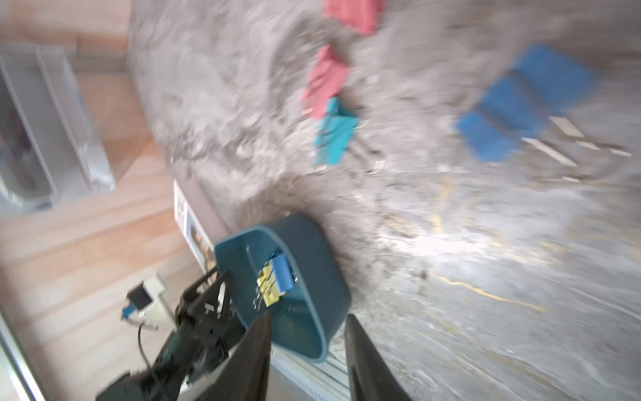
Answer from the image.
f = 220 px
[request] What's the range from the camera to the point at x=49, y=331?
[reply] 566 mm
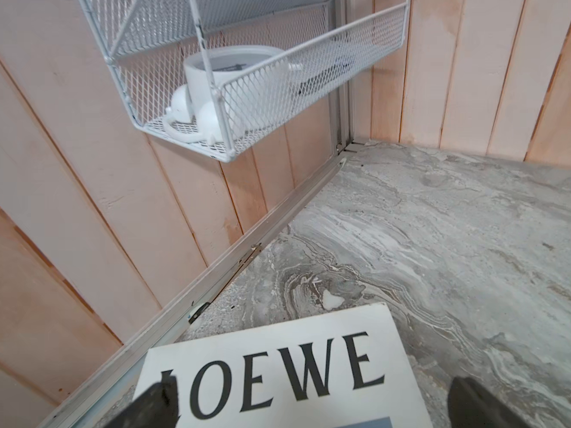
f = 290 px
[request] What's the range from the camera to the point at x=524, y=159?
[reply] 366 mm
